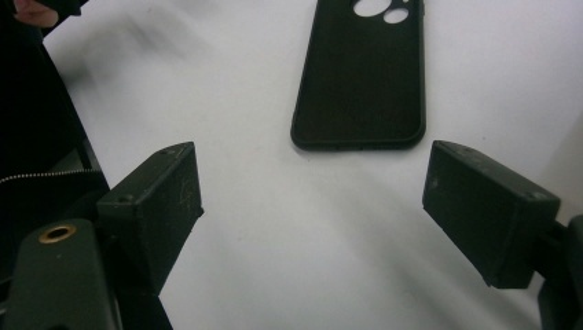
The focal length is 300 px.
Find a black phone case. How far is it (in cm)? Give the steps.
Pixel: (360, 98)
Edge pixels: (303, 74), (422, 74)
Size in the image = 422 − 303 = 119 px
Physical size ≈ 7.9 cm
Distance = focal length × physical size / size in the image = 300 × 7.9 / 119 = 19.9 cm
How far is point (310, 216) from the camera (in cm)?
16.5
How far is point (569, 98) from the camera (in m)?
0.15
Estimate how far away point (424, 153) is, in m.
0.16
